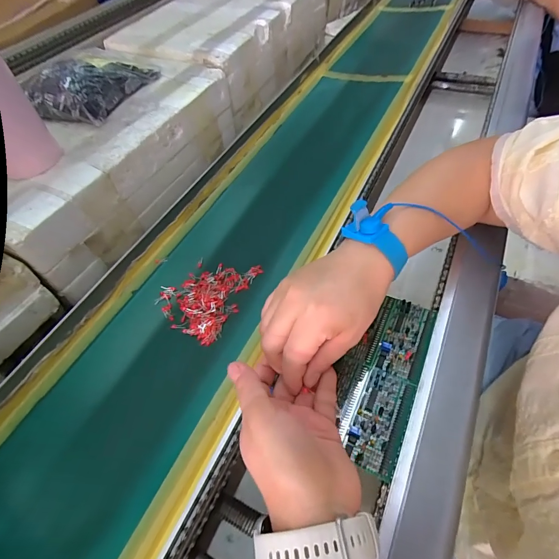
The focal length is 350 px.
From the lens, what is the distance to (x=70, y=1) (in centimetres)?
101.8

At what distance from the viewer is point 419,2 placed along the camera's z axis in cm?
86.9

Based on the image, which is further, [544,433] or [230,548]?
[230,548]

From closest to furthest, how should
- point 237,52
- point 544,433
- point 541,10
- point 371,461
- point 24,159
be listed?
point 544,433 < point 371,461 < point 24,159 < point 237,52 < point 541,10

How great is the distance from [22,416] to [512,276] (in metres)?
0.735

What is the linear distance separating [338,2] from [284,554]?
1215mm

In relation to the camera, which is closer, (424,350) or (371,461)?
(371,461)

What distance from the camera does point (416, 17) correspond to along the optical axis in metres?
0.816

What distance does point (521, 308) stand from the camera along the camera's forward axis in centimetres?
66.6

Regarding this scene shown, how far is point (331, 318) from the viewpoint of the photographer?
23.7cm

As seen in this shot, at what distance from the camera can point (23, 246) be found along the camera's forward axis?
0.395 m

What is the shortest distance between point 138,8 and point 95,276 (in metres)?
1.086

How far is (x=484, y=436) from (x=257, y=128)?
1.707 ft

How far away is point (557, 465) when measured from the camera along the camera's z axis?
22.1cm

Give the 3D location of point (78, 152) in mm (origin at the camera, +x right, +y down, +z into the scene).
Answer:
(-276, -174, 478)

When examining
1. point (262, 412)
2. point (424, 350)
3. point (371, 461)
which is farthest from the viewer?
point (424, 350)

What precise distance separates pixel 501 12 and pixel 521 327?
110.1 cm

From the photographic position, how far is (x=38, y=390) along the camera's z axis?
1.093ft

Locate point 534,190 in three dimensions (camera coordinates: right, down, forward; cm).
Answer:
(20.7, -7.2, 28.3)

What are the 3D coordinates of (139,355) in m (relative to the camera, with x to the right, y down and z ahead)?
(-0.138, 0.076, 0.344)

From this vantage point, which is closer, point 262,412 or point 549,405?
point 262,412

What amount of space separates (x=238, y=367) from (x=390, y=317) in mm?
176

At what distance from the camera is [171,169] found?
1.871 feet
